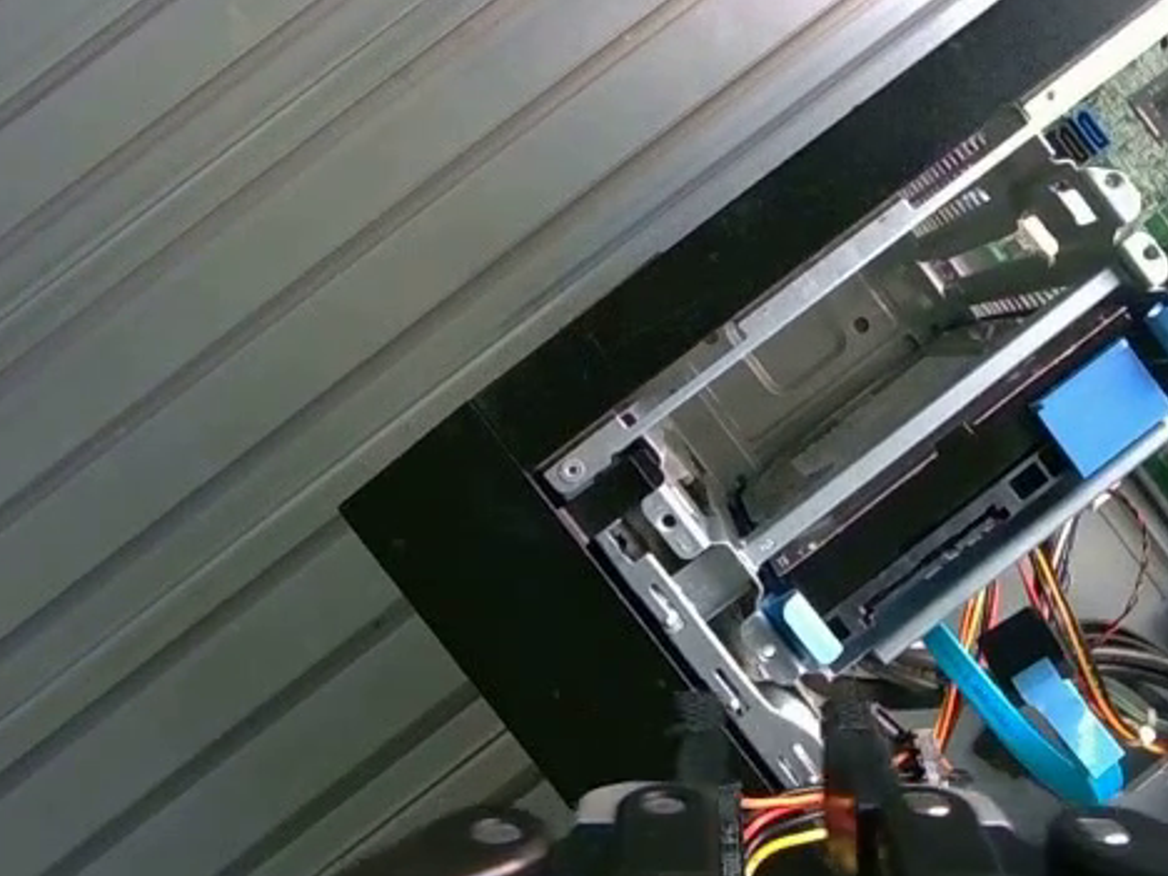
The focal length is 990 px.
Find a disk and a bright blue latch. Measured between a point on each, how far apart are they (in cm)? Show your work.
Disk: pixel (922, 517), depth ≈ 22.3 cm
Bright blue latch: pixel (1091, 410), depth ≈ 22.0 cm
Offset across the image ≈ 4.5 cm
Depth offset = 22.3 − 22.0 = 0.3 cm
Distance = √(offset across the image² + depth offset²) = √(4.5² + 0.3²) = 4.5 cm
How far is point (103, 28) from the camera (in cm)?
36.8
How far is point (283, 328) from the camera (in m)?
0.372
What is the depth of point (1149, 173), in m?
0.364
